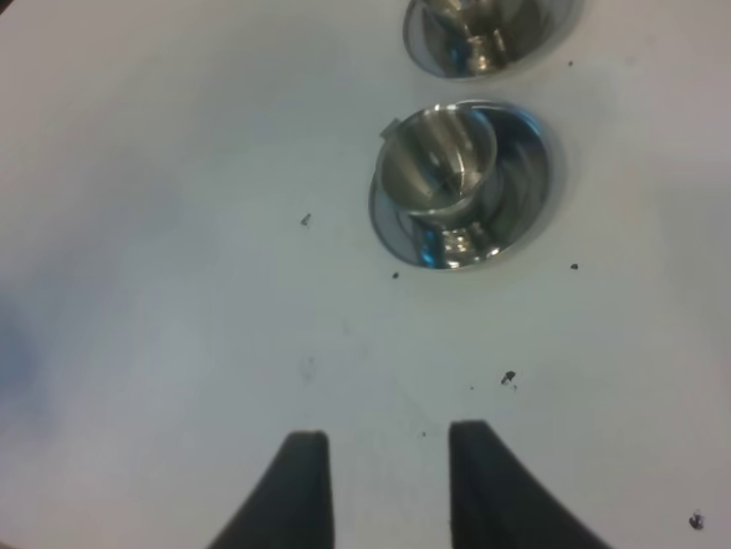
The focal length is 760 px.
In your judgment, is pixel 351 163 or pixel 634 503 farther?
pixel 351 163

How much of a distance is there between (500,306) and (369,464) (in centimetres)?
10.1

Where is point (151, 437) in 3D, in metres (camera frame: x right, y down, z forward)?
(-0.124, 0.094, 0.439)

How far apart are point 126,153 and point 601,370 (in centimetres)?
38.8

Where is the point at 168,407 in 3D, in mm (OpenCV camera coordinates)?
(-115, 78, 444)

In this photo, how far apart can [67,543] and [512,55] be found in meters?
0.379

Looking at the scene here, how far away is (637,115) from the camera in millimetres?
397

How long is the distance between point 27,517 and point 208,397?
134 millimetres

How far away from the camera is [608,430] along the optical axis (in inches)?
13.02

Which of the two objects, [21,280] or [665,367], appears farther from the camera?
[21,280]

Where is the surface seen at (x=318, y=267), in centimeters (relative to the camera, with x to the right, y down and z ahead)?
(-2.7, -0.4, 44.2)

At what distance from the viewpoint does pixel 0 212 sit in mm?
604

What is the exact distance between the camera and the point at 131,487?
42.9 centimetres

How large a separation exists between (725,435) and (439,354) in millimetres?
132

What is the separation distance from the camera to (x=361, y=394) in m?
0.391

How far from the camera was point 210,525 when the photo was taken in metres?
0.395

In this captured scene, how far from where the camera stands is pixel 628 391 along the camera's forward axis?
13.17 inches

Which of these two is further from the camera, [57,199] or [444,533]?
[57,199]

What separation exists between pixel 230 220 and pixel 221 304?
2.40 inches

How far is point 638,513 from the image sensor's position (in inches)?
12.26

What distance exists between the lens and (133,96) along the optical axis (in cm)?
59.6
